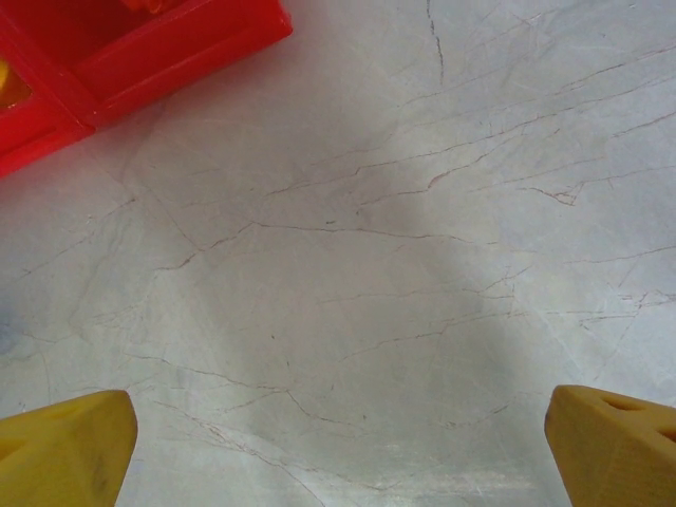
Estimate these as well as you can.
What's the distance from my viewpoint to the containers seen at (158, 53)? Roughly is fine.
19 cm
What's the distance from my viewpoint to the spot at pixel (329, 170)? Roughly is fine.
20 cm
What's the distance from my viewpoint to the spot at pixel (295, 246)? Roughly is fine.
21 cm
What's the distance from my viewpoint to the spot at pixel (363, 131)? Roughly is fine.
20 cm
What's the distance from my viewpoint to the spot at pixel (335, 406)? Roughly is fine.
20 cm
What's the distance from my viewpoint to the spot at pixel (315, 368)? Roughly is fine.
20 cm
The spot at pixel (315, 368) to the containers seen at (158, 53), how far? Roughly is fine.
16 cm
